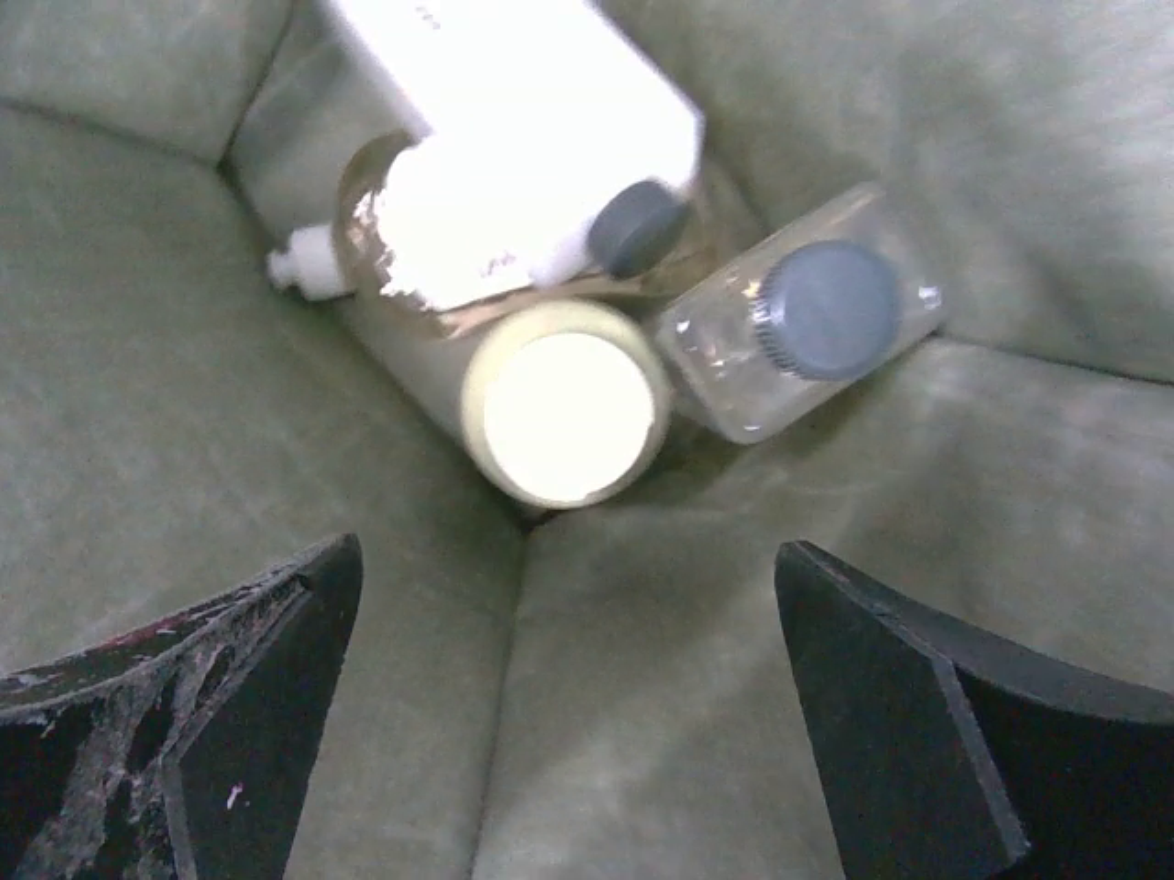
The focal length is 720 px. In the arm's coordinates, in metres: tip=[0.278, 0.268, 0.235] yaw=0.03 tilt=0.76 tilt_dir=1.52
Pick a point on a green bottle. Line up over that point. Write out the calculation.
Green bottle: pixel (553, 404)
Where the gripper would land: (556, 491)
Error right in the image: about 0.000 m
Error up in the image: about 0.025 m
Image right, in the arm's axes = (cos(yaw), sin(yaw)) = (cos(0.03), sin(0.03)) = (1.000, 0.030)
Image up, in the arm's axes = (-sin(yaw), cos(yaw)) = (-0.030, 1.000)
Move = error right * image right + error up * image up = 0.000 * (1.000, 0.030) + 0.025 * (-0.030, 1.000) = (-0.001, 0.025) m
Target = tip + move = (0.278, 0.268) + (-0.001, 0.025) = (0.277, 0.293) m
Distance to move = sqrt((-0.001)^2 + 0.025^2) = 0.025 m
Lined up before the move (within 0.02 m)? 0.025 >= 0.02, so no
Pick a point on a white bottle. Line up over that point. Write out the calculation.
White bottle: pixel (531, 94)
Where the gripper would land: (556, 491)
Error right in the image: about -0.006 m
Error up in the image: about 0.130 m
Image right, in the arm's axes = (cos(yaw), sin(yaw)) = (cos(0.03), sin(0.03)) = (1.000, 0.030)
Image up, in the arm's axes = (-sin(yaw), cos(yaw)) = (-0.030, 1.000)
Move = error right * image right + error up * image up = -0.006 * (1.000, 0.030) + 0.130 * (-0.030, 1.000) = (-0.010, 0.130) m
Target = tip + move = (0.278, 0.268) + (-0.010, 0.130) = (0.268, 0.398) m
Distance to move = sqrt((-0.010)^2 + 0.130^2) = 0.130 m
Lined up before the move (within 0.02 m)? 0.130 >= 0.02, so no
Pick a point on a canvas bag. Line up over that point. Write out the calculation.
Canvas bag: pixel (184, 369)
Where the gripper would land: (556, 491)
Error right in the image: about -0.118 m
Error up in the image: about 0.035 m
Image right, in the arm's axes = (cos(yaw), sin(yaw)) = (cos(0.03), sin(0.03)) = (1.000, 0.030)
Image up, in the arm's axes = (-sin(yaw), cos(yaw)) = (-0.030, 1.000)
Move = error right * image right + error up * image up = -0.118 * (1.000, 0.030) + 0.035 * (-0.030, 1.000) = (-0.119, 0.031) m
Target = tip + move = (0.278, 0.268) + (-0.119, 0.031) = (0.159, 0.299) m
Distance to move = sqrt((-0.119)^2 + 0.031^2) = 0.123 m
Lined up before the move (within 0.02 m)? 0.123 >= 0.02, so no
